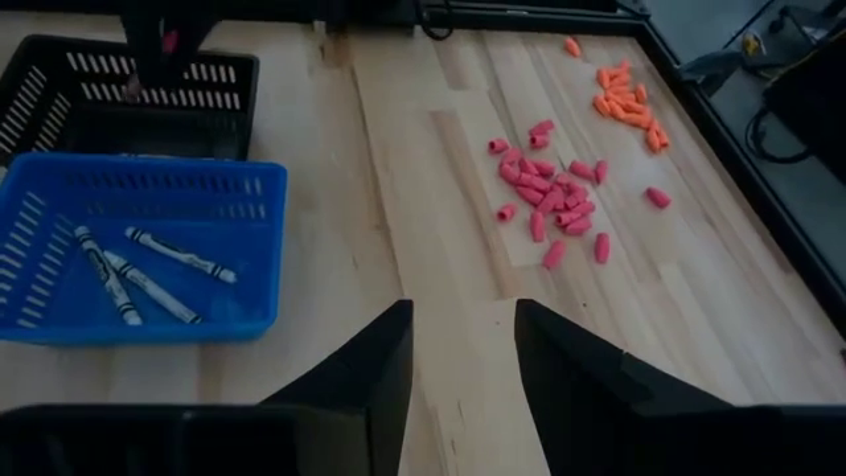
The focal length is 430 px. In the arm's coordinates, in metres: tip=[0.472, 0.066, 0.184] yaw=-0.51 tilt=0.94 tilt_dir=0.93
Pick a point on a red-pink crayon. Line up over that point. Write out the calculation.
Red-pink crayon: at (553, 255)
Going straight down, the gripper lands at: (388, 432)
Error right in the picture ≈ 0.128 m
Error up in the picture ≈ 0.139 m
Picture right, in the arm's axes = (cos(yaw), sin(yaw)) = (cos(-0.51), sin(-0.51)) = (0.873, -0.488)
Picture up, in the arm's axes = (-sin(yaw), cos(yaw)) = (0.488, 0.873)
Move = error right × picture right + error up × picture up = 0.128 × (0.873, -0.488) + 0.139 × (0.488, 0.873) = (0.180, 0.059) m
Target = tip + move = (0.472, 0.066) + (0.180, 0.059) = (0.652, 0.125) m
Distance to move = √(0.180² + 0.059²) = 0.189 m
Lined up already (within 0.02 m)? 0.189 ≥ 0.02, so no
